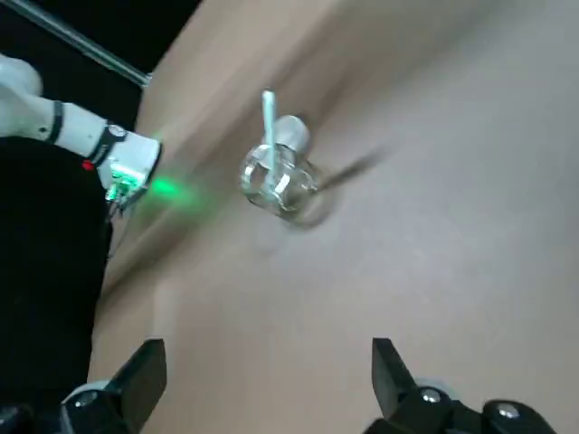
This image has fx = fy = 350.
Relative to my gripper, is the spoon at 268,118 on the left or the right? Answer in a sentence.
The side of the gripper that the spoon at 268,118 is on is the left.
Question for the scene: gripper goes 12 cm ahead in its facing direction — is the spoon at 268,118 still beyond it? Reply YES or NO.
YES
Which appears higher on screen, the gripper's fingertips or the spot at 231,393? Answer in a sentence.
The gripper's fingertips are higher in the image.
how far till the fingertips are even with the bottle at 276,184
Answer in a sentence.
The gripper's remaining advance to be level with the bottle at 276,184 is 26 cm.
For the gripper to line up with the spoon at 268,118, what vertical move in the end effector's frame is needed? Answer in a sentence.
The vertical component of the spoon at 268,118's offset from the gripper axis, in the wrist image, is 14 cm up.
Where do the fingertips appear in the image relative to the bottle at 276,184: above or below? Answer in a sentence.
In the image, the fingertips are below the bottle at 276,184.
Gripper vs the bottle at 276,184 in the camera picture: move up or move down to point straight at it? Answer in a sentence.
Judging by the wrist camera, the tool tip reaches alignment with the bottle at 276,184 by moving up.
